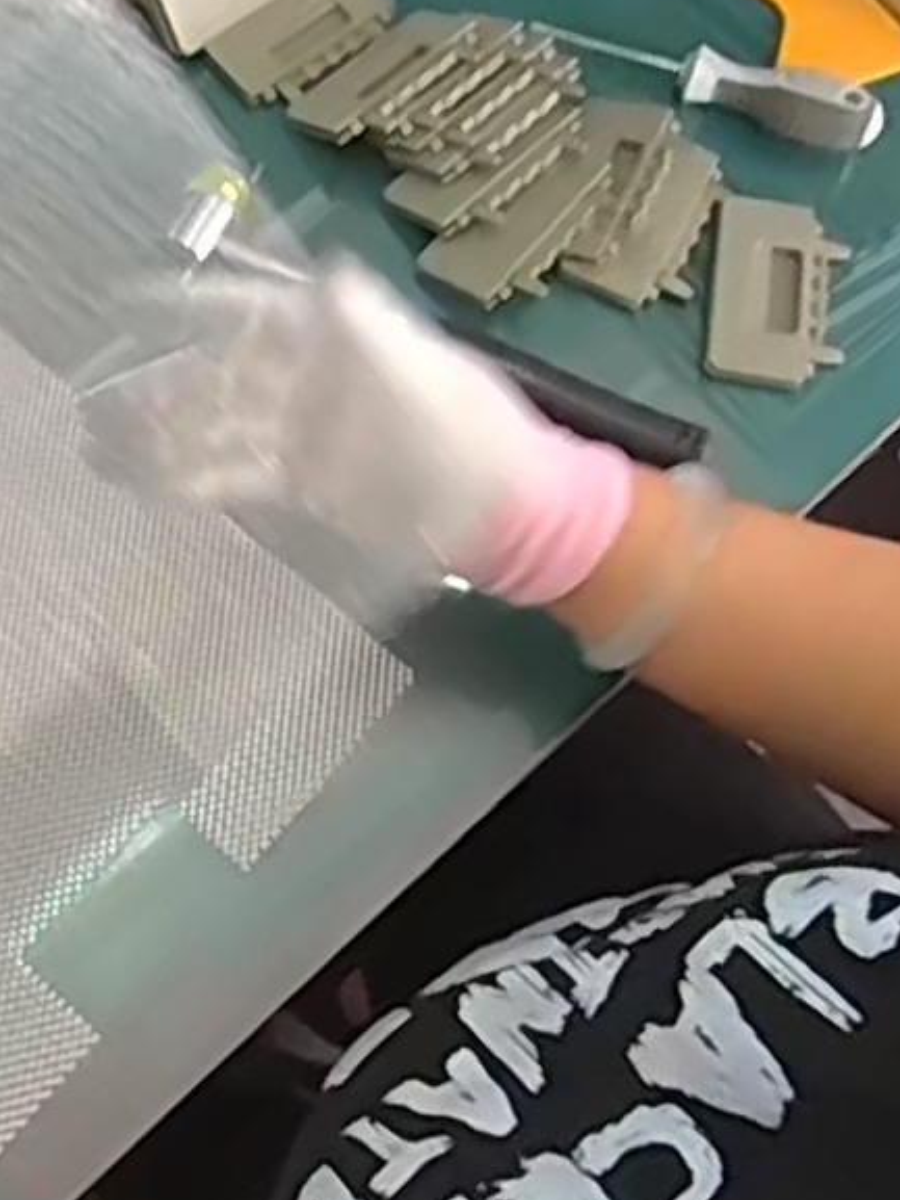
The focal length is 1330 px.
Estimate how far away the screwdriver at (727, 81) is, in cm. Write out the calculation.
Opposite edges: (530, 27), (882, 130)
Real span across the view ≈ 16.6 cm
Span in the image = √((882 - 530)² + (130 - 27)²) = 367 px
Depth = focal length × real span / span in the image = 1330 × 16.6 / 367 = 60.2 cm
